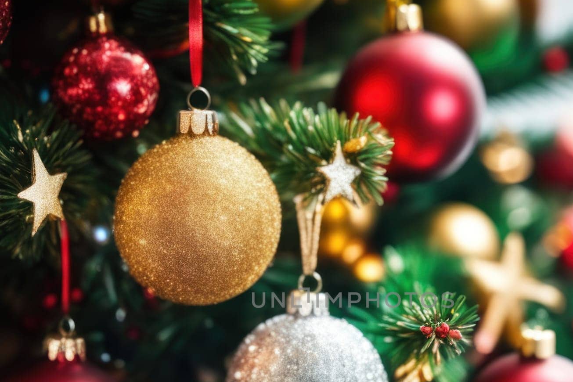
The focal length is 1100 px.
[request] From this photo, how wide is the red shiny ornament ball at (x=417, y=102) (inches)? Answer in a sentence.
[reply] The red shiny ornament ball at (x=417, y=102) is roughly 2.3 in across.
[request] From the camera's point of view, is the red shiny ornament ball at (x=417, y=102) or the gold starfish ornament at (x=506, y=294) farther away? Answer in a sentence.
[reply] Between the gold starfish ornament at (x=506, y=294) and the red shiny ornament ball at (x=417, y=102), the object deeper in the scene is the gold starfish ornament.
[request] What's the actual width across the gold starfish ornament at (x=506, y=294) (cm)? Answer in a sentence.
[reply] The span of the gold starfish ornament at (x=506, y=294) from edge to edge is 4.3 cm.
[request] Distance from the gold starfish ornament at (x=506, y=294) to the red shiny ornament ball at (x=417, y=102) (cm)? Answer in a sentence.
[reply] The red shiny ornament ball at (x=417, y=102) and the gold starfish ornament at (x=506, y=294) sit about 13.2 cm from each other.
